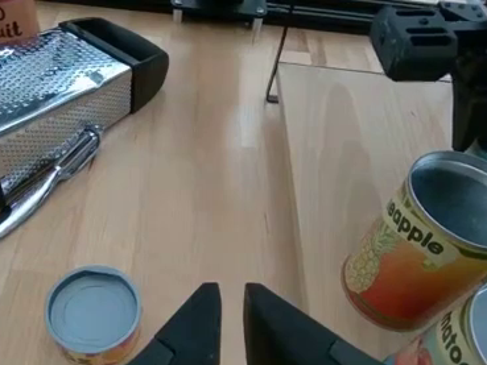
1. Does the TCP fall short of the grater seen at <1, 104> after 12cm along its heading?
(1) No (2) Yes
2
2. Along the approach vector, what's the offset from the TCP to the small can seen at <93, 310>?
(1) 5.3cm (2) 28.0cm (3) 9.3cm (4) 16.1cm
4
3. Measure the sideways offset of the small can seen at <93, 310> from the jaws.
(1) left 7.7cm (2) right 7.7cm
1
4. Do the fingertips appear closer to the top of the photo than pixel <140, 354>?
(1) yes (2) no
1
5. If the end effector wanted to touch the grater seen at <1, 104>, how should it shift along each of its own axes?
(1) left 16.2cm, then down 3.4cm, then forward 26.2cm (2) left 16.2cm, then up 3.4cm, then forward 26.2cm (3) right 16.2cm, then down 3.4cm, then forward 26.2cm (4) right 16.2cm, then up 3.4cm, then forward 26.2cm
2
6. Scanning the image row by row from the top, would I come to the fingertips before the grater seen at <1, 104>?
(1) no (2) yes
1
